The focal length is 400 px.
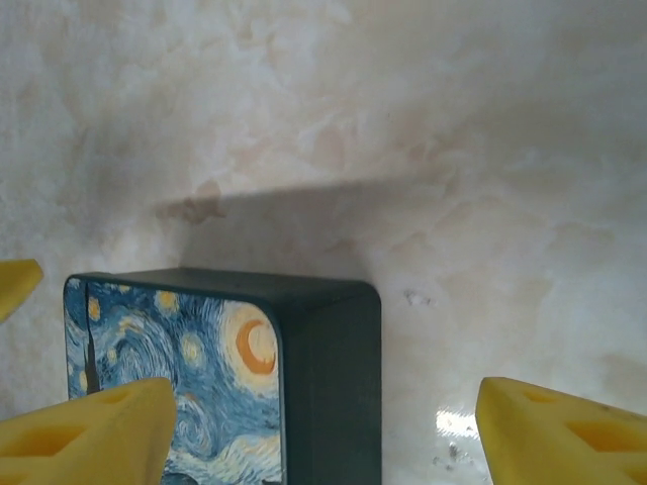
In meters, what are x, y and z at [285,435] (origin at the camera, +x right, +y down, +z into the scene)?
(-0.013, 0.065, 0.136)

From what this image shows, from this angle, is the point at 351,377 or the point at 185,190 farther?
the point at 185,190

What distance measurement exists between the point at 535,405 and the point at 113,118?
14.45 inches

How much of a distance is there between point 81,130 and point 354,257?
1.034ft

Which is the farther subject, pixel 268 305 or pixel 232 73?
pixel 232 73

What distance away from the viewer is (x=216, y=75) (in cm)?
25.8

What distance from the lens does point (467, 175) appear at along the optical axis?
17.0 centimetres

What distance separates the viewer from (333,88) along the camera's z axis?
0.207 m

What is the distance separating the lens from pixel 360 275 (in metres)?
0.202

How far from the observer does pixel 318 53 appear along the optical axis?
0.693ft

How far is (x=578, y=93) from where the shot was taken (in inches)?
5.72

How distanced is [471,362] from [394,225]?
7.0 cm

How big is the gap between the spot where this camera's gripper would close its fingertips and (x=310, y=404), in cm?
5.8

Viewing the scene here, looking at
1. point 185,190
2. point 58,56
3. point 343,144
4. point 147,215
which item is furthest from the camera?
point 58,56

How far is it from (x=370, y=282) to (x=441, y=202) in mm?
52

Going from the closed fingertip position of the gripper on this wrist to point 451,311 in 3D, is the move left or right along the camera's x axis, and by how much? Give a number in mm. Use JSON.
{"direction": "right", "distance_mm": 56}

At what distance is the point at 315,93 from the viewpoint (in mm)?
213

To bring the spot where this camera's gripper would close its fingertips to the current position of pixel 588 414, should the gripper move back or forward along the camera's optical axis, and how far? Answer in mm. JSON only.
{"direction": "back", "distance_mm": 22}

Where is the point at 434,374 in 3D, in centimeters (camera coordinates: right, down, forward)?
(5.1, 5.9, 18.2)

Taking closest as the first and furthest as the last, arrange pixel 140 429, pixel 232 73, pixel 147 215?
pixel 140 429 < pixel 232 73 < pixel 147 215

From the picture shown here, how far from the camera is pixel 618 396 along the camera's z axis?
0.142 meters

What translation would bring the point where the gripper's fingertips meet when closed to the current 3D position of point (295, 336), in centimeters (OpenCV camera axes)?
(-1.0, -0.4, 4.7)

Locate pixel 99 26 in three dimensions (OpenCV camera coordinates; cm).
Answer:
(-19.5, -19.2, 34.2)

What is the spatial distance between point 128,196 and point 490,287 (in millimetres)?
286

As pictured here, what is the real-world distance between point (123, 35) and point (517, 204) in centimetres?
32.9

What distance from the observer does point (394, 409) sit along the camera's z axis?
0.194 m
